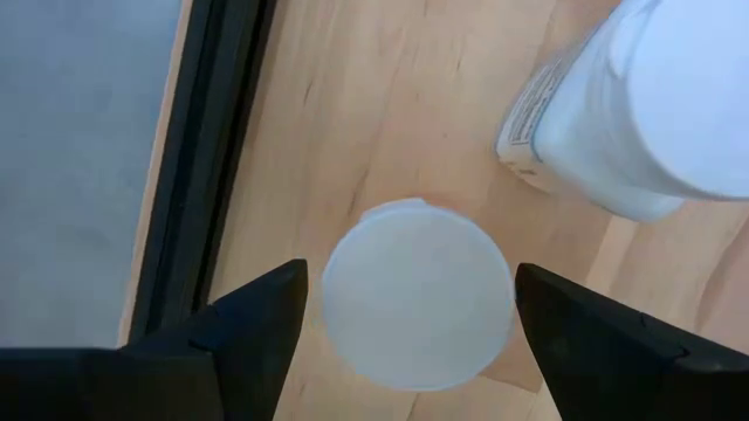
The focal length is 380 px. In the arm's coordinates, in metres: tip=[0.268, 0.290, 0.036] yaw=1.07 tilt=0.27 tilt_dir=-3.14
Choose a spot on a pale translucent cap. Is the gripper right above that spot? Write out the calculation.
Pale translucent cap: at (418, 291)
Where the gripper would land: (413, 279)
Error right in the picture ≈ 0.003 m
Error up in the picture ≈ 0.005 m, after correcting for the viewing angle (in raw pixels, the point is below the landing spot)
Picture right, in the arm's axes = (cos(yaw), sin(yaw)) = (cos(1.07), sin(1.07)) = (0.480, 0.877)
Picture up, in the arm's axes = (-sin(yaw), cos(yaw)) = (-0.877, 0.480)
Move = error right × picture right + error up × picture up = 0.003 × (0.480, 0.877) + 0.005 × (-0.877, 0.480) = (-0.003, 0.005) m
Goal = tip + move = (0.268, 0.290) + (-0.003, 0.005) = (0.265, 0.295) m
Length of the move = √((-0.003)² + 0.005²) = 0.006 m
Lined up (within 0.02 m)? 0.006 < 0.02, so yes
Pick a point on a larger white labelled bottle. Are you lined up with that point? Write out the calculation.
Larger white labelled bottle: at (638, 111)
Where the gripper would land: (413, 279)
Error right in the picture ≈ 0.037 m
Error up in the picture ≈ 0.041 m
Picture right, in the arm's axes = (cos(yaw), sin(yaw)) = (cos(1.07), sin(1.07)) = (0.480, 0.877)
Picture up, in the arm's axes = (-sin(yaw), cos(yaw)) = (-0.877, 0.480)
Move = error right × picture right + error up × picture up = 0.037 × (0.480, 0.877) + 0.041 × (-0.877, 0.480) = (-0.018, 0.052) m
Goal = tip + move = (0.268, 0.290) + (-0.018, 0.052) = (0.250, 0.342) m
Length of the move = √((-0.018)² + 0.052²) = 0.055 m
Lined up (within 0.02 m)? 0.055 ≥ 0.02, so no
